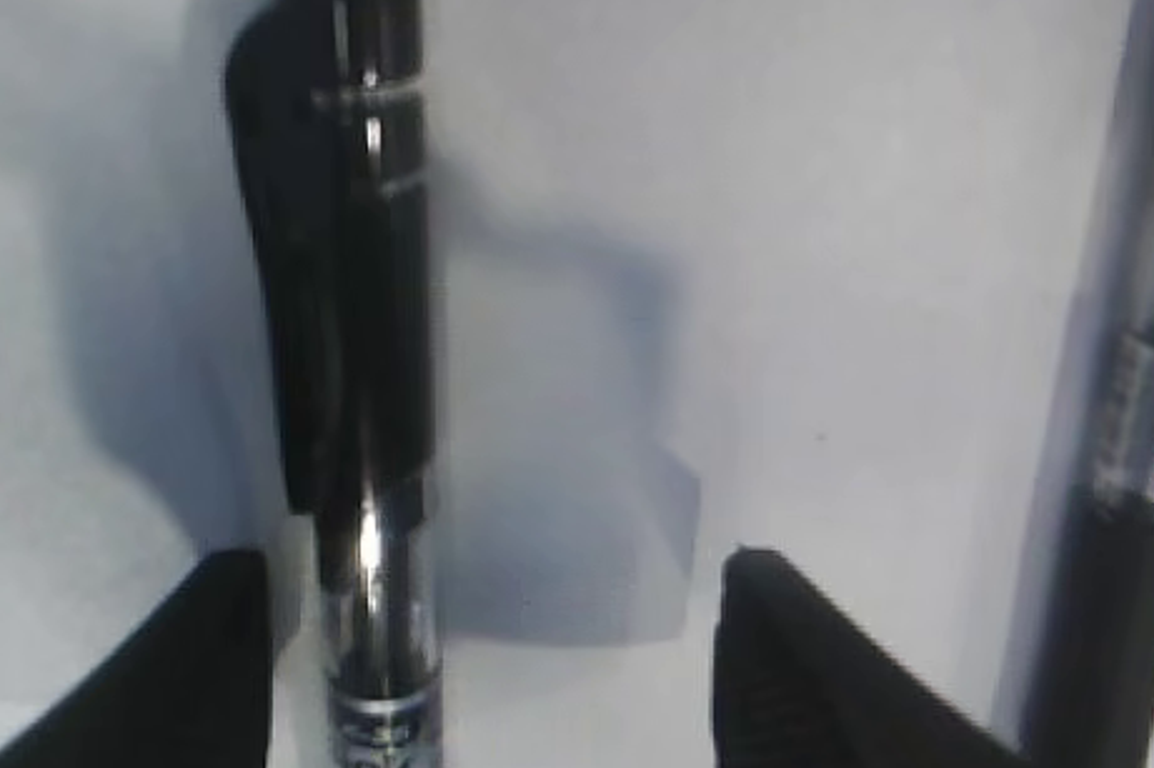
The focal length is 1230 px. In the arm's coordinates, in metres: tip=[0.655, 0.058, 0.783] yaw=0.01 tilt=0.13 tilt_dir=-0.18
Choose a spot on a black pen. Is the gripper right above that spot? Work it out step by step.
Black pen: pixel (364, 484)
Spot straight below the gripper: (485, 596)
Offset right in the image: about -0.012 m
Offset up in the image: about 0.020 m
Image right, in the arm's axes = (cos(yaw), sin(yaw)) = (cos(0.01), sin(0.01)) = (1.000, 0.010)
Image up, in the arm's axes = (-sin(yaw), cos(yaw)) = (-0.010, 1.000)
Move = offset right * image right + offset up * image up = -0.012 * (1.000, 0.010) + 0.020 * (-0.010, 1.000) = (-0.012, 0.020) m
Target = tip + move = (0.655, 0.058) + (-0.012, 0.020) = (0.643, 0.078) m
Distance to move = sqrt((-0.012)^2 + 0.020^2) = 0.023 m
Lined up (within 0.02 m)? 0.023 >= 0.02, so no
